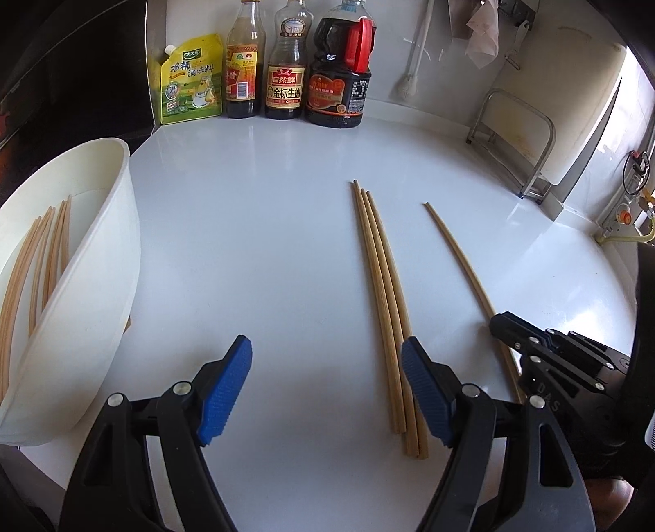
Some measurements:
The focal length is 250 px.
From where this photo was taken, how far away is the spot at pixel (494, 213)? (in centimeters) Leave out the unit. 28.6
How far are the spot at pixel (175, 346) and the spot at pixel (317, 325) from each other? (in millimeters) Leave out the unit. 93
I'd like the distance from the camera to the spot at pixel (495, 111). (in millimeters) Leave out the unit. 359
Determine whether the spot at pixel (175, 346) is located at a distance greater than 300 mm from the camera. no
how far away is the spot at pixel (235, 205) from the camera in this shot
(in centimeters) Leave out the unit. 21.5
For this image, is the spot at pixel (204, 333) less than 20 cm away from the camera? yes
